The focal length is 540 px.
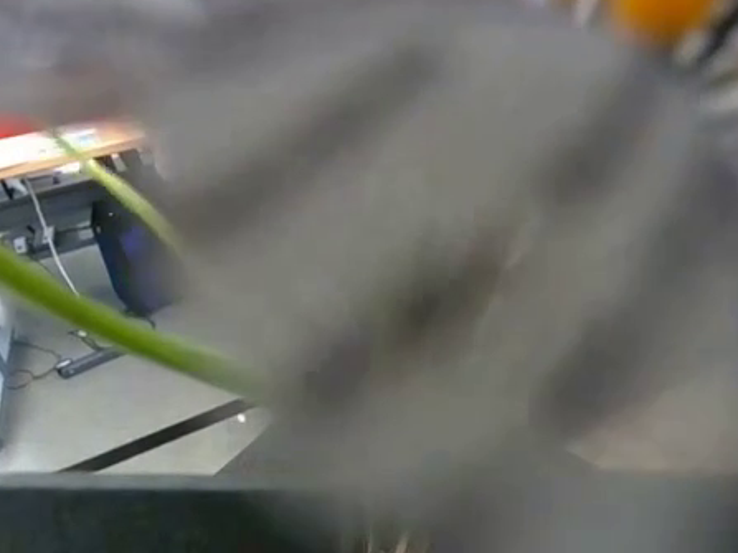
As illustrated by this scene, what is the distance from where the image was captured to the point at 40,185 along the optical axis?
232.6cm

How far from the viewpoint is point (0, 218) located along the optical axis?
2.239 meters

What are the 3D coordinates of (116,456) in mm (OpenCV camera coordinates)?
(-883, 629, 1785)

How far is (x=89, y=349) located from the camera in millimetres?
2178

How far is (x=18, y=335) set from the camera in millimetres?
2271

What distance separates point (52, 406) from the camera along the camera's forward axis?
195.1 centimetres

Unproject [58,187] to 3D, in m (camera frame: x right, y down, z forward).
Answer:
(-1.455, -0.418, 2.372)

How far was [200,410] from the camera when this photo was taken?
1.957 m

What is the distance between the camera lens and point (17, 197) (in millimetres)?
2264

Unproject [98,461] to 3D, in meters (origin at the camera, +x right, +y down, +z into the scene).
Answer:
(-0.940, 0.642, 1.766)

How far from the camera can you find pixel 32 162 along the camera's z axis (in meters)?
1.439

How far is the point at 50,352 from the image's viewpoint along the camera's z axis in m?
2.144
